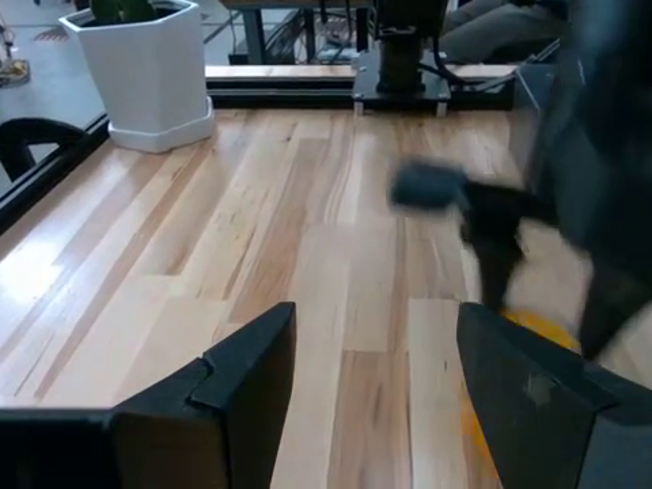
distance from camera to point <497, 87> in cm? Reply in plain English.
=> The depth is 57.7 centimetres.
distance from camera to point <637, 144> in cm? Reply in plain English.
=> The depth is 13.1 centimetres.
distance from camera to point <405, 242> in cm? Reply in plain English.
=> The depth is 37.5 centimetres.
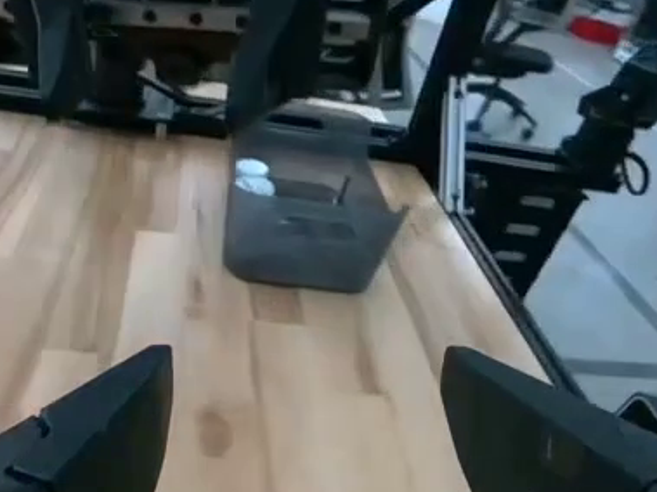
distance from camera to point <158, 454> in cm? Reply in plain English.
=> The depth is 9.1 centimetres.
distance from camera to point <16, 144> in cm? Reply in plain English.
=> The depth is 53.5 centimetres.
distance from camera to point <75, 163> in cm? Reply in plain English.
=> The depth is 53.4 centimetres.
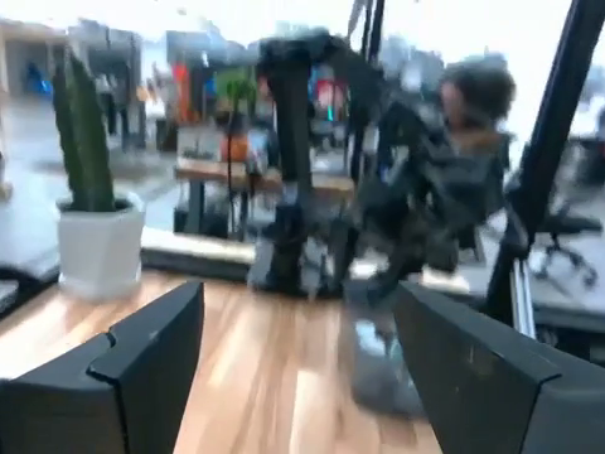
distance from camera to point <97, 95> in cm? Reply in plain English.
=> The depth is 56.7 centimetres.
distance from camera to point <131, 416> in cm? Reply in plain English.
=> The depth is 6.1 centimetres.
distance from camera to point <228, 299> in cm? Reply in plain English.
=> The depth is 67.7 centimetres.
